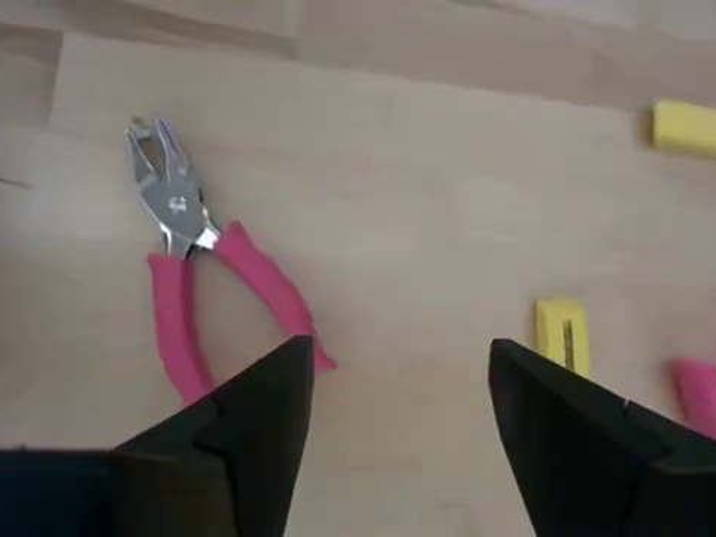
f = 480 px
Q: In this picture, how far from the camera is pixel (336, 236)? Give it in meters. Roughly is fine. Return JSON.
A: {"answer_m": 0.23}
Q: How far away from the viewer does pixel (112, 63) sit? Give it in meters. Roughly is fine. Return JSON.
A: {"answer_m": 0.22}
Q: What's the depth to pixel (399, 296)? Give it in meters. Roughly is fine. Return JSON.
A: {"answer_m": 0.23}
